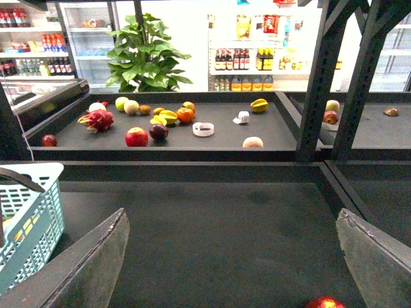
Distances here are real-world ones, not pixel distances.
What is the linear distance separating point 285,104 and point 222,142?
0.46 m

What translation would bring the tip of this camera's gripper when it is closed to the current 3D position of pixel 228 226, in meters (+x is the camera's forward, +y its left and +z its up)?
(0.596, -0.053, -0.166)

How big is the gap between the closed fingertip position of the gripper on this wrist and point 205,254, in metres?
0.56

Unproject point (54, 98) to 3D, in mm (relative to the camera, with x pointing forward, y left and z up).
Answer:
(1355, 808, 313)

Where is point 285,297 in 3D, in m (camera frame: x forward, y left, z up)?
(0.521, -0.164, -0.288)

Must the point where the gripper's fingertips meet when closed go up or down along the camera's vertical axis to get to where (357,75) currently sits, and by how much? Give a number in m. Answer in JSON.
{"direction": "up", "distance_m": 0.261}

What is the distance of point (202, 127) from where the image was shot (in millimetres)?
1200

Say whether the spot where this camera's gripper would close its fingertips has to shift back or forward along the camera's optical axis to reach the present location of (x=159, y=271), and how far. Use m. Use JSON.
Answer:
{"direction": "forward", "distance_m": 0.482}

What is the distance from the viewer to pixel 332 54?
2.237 ft

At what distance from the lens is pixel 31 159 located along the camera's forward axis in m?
0.96

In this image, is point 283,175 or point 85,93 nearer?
point 283,175

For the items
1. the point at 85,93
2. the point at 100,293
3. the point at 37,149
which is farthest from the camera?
the point at 85,93

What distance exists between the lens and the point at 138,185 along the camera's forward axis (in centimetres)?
86.1

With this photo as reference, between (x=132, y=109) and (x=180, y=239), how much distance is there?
0.99 m

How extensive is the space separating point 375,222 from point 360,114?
0.36 meters

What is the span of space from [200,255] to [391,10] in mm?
732

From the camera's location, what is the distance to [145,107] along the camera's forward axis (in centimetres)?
145.7

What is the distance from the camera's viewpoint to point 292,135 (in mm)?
1149

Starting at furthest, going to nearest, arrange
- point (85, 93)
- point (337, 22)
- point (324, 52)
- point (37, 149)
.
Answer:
point (85, 93) > point (37, 149) > point (324, 52) > point (337, 22)

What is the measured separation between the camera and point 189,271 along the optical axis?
0.58m

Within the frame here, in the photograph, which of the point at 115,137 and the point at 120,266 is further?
the point at 115,137

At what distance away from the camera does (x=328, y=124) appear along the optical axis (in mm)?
1224

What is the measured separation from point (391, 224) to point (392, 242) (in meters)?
0.77

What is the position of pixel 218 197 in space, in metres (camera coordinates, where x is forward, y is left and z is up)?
(0.800, -0.038, -0.126)

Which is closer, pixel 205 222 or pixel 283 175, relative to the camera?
pixel 205 222

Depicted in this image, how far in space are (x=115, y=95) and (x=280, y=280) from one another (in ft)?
4.86

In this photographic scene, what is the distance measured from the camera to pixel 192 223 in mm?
707
